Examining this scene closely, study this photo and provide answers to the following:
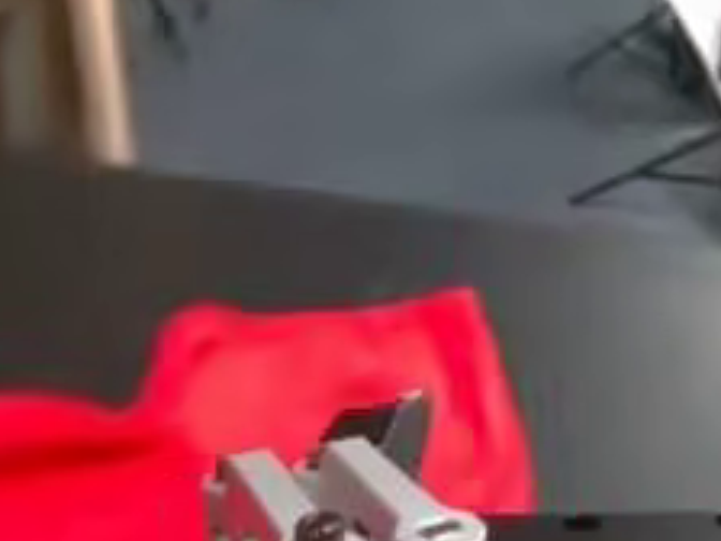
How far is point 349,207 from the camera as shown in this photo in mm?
609

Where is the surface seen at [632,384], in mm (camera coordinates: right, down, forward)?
(118, 50, 454)

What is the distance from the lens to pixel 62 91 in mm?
1324

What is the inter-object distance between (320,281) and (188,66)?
2.99 meters

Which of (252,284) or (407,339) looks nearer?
(407,339)

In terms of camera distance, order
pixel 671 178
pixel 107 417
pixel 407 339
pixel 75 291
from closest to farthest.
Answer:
1. pixel 107 417
2. pixel 407 339
3. pixel 75 291
4. pixel 671 178

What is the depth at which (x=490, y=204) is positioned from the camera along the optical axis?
2.52 meters

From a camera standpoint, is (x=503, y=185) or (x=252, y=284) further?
(x=503, y=185)

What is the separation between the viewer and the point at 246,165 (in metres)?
2.77

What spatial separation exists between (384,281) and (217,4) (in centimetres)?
370.3

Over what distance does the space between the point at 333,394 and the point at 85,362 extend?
11.0 cm

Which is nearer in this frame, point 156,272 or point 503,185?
point 156,272

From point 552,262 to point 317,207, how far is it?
139 mm

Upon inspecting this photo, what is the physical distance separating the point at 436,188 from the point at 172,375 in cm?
220.6

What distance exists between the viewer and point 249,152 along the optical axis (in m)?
2.83

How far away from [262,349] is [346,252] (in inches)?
4.20

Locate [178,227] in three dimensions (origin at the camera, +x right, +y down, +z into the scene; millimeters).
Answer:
(-93, -25, 593)

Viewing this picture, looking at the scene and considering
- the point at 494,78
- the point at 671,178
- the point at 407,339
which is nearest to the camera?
the point at 407,339

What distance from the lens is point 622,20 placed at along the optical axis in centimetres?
397.2

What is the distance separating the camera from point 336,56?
354.8 centimetres

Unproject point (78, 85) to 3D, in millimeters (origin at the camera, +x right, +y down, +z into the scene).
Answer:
(-287, -197, 1175)

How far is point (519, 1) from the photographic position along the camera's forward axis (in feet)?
13.93

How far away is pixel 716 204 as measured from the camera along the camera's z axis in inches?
96.95
